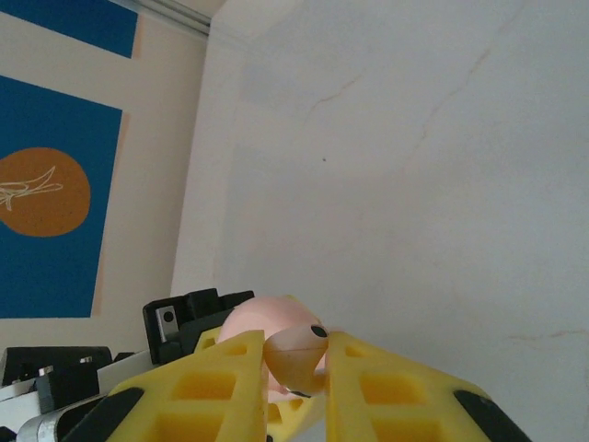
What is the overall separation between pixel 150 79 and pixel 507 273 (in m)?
0.756

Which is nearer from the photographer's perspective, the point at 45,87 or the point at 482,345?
the point at 482,345

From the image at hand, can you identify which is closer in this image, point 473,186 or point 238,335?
point 238,335

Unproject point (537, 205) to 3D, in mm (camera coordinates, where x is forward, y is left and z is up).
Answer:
(201, -139, 8)

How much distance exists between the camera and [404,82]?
11.60 inches

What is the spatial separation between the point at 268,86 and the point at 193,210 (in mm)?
284

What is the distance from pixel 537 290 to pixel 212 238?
0.459 metres

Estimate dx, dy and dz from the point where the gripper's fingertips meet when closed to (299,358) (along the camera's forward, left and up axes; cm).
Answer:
(-1.2, 0.0, 0.2)

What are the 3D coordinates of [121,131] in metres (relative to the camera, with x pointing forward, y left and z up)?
(0.715, 0.340, 0.176)

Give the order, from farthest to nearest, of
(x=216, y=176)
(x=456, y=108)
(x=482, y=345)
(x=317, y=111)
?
(x=216, y=176) → (x=317, y=111) → (x=456, y=108) → (x=482, y=345)

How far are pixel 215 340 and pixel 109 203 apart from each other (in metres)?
0.627

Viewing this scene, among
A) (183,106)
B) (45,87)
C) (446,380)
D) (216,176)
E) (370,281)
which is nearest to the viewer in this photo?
(446,380)

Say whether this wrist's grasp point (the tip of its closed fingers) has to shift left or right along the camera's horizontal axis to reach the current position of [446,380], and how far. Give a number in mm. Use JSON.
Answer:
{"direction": "right", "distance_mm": 27}

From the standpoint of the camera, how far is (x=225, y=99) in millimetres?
612

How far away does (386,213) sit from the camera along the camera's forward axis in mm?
290

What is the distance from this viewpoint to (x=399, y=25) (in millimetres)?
308

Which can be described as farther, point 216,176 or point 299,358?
point 216,176

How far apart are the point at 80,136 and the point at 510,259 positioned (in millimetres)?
726

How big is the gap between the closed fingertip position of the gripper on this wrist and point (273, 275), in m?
0.321

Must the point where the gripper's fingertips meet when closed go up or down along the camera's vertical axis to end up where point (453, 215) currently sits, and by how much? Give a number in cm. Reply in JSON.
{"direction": "up", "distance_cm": 3.7}

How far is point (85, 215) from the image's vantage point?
2.231ft

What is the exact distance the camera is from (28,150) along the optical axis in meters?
0.630

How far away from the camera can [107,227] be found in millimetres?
701

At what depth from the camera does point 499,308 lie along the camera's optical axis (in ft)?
0.689

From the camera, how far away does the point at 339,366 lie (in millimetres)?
72

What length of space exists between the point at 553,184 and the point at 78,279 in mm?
735

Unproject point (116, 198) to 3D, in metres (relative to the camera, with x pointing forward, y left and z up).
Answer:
(0.710, 0.346, 0.042)
